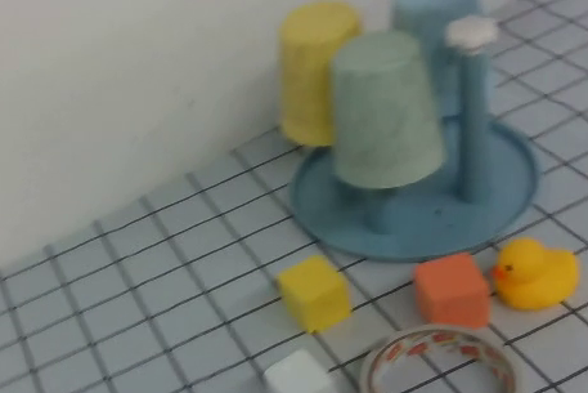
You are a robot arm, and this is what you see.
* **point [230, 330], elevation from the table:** 0.0 cm.
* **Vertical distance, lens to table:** 40.1 cm.
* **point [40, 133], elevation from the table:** 9.9 cm.
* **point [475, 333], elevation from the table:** 1.9 cm.
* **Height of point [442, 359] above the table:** 0.0 cm.
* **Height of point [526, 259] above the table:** 3.7 cm.
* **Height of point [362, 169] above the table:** 7.4 cm.
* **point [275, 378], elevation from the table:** 2.8 cm.
